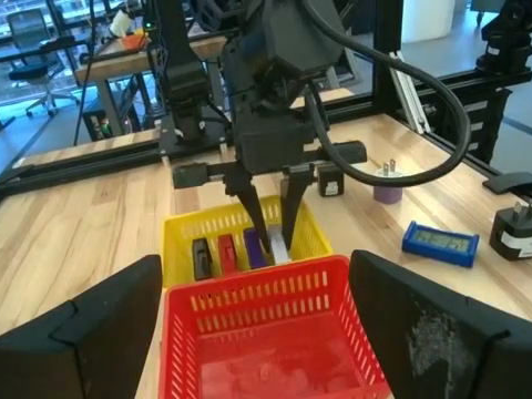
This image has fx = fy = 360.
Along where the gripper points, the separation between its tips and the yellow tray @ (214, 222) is 0.270 meters.
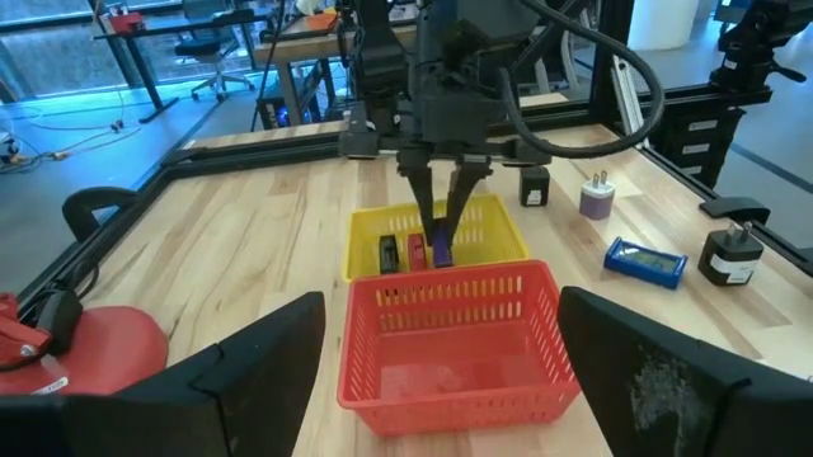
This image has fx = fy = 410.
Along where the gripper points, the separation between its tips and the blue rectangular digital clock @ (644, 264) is 0.242 meters.
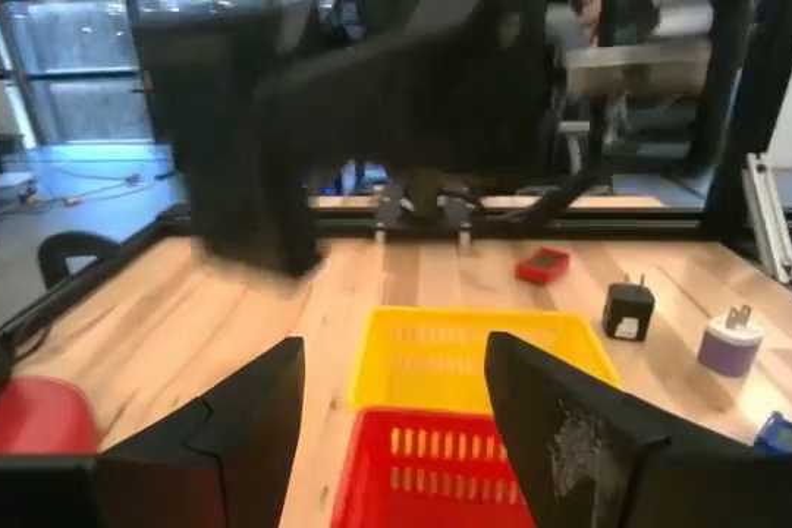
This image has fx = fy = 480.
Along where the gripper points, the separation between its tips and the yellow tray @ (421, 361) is 0.213 meters.
